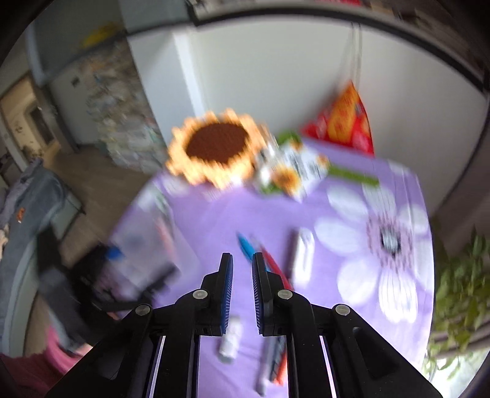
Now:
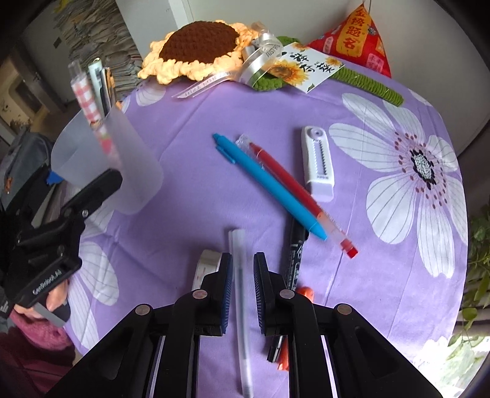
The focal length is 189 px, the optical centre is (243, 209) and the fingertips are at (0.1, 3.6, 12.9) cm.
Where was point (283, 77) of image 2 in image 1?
[283, 185]
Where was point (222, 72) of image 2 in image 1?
[236, 175]
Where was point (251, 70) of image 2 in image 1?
[259, 180]
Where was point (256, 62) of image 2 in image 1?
[263, 171]
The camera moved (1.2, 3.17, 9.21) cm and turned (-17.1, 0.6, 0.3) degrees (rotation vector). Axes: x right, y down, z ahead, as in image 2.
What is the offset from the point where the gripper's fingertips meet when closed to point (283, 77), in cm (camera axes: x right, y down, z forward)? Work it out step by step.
Match in image 1: (283, 185)
Lens distortion: too large to triangulate
Depth ≈ 18.1 cm
Right of the camera ≈ 4.8 cm
Down from the camera ≈ -15.6 cm
Offset = (right, down, depth) - fingertips = (4.8, -15.6, 18.1) - (0.1, 3.6, 12.9) = (4.7, -19.2, 5.2) cm
Between the fingers? no
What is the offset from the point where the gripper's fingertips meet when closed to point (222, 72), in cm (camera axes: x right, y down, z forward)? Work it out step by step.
Match in image 1: (236, 175)
Lens distortion: too large to triangulate
Depth ≈ 20.1 cm
Right of the camera ≈ -2.7 cm
Down from the camera ≈ -18.1 cm
Offset = (right, down, depth) - fingertips = (-2.7, -18.1, 20.1) - (0.1, 3.6, 12.9) = (-2.8, -21.7, 7.2) cm
Between the fingers? no
